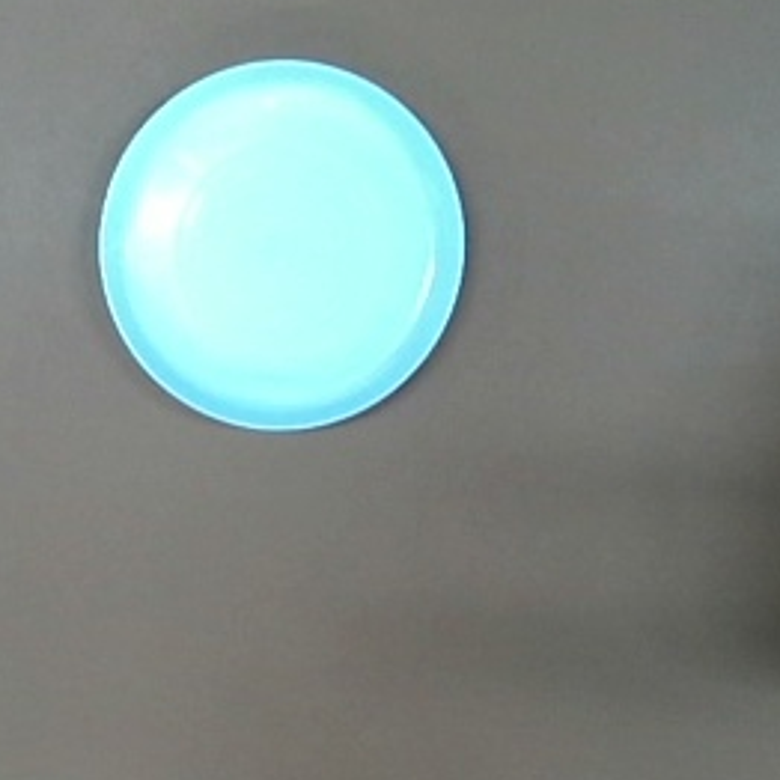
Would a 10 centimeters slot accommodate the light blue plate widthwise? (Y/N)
N.

